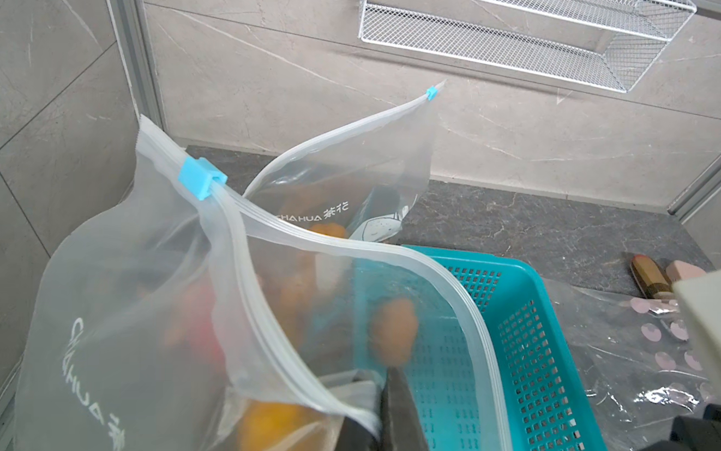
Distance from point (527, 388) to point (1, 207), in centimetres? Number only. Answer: 64.6
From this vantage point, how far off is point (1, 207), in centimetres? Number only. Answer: 42.4
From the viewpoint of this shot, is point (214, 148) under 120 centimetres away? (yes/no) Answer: yes
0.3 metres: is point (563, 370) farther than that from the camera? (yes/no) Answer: yes
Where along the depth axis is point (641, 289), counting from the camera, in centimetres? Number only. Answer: 66.5
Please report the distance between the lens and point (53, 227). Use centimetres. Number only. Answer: 50.7
